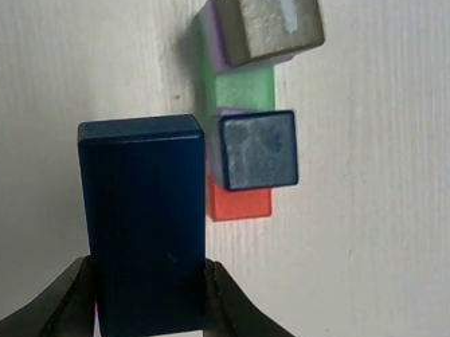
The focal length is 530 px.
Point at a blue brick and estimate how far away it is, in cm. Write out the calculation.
Position in the image: (141, 165)
Edge pixels: (88, 232), (205, 221)
Span in the image = √((205 - 88)² + (232 - 221)²) = 118 px
Physical span ≈ 2.9 cm
Distance from the camera = focal length · physical span / span in the image = 530 · 2.9 / 118 = 13.0 cm
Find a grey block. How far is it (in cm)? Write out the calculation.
Position in the image: (270, 18)
Edge pixels: (221, 23), (318, 1)
Span in the image = √((318 - 221)² + (23 - 1)²) = 99 px
Physical span ≈ 3.5 cm
Distance from the camera = focal length · physical span / span in the image = 530 · 3.5 / 99 = 18.7 cm
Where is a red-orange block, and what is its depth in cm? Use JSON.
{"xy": [225, 206], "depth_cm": 25.0}
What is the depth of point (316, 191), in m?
0.283
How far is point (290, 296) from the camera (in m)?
0.293
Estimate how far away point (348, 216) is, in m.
0.288
